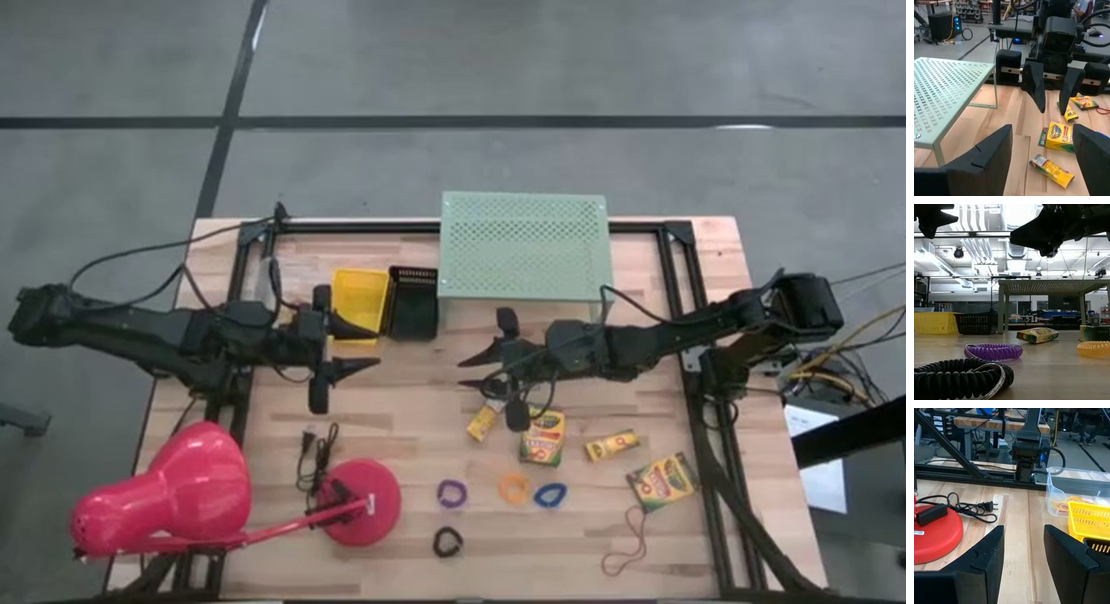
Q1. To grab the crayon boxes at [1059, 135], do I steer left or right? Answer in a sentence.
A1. Pretty sure it's right.

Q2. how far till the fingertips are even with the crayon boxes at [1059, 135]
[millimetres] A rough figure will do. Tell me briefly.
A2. Estimated 294 mm.

